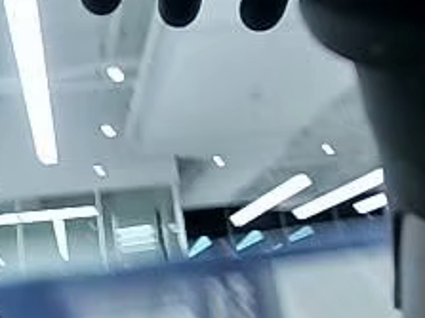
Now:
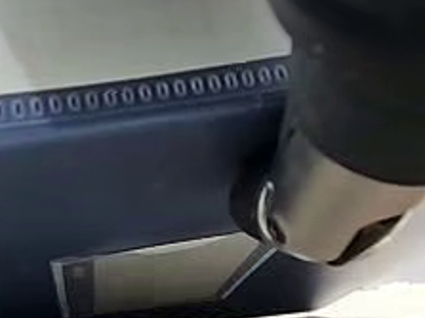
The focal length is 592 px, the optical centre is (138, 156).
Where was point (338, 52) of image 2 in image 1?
on the gripper
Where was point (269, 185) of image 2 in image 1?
on the gripper
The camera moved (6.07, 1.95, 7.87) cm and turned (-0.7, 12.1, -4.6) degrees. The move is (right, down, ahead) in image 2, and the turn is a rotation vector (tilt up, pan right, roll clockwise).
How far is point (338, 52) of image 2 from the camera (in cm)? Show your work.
Same point in image 1: it moves with the camera, so can't triangulate
Depth by eye ~ 6.6 cm
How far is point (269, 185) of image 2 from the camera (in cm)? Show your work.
Same point in image 1: it moves with the camera, so can't triangulate
Depth by eye ~ 9.7 cm
